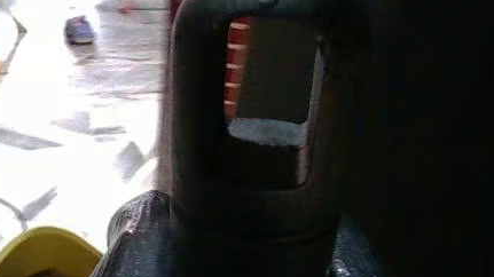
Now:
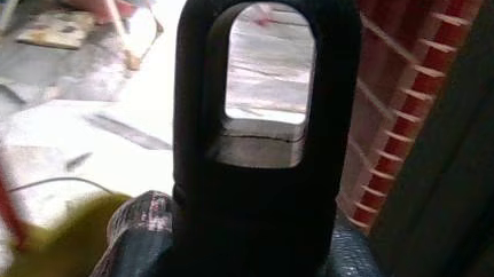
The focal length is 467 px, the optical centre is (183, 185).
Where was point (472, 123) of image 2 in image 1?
[279, 63]
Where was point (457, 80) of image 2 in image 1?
[260, 30]
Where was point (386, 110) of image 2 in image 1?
hidden
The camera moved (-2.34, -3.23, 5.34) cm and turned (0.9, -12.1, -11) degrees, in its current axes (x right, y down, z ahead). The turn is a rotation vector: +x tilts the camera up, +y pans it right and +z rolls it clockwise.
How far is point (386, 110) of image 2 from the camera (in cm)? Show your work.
In image 1: hidden, so can't triangulate
Estimated depth ≈ 39.9 cm
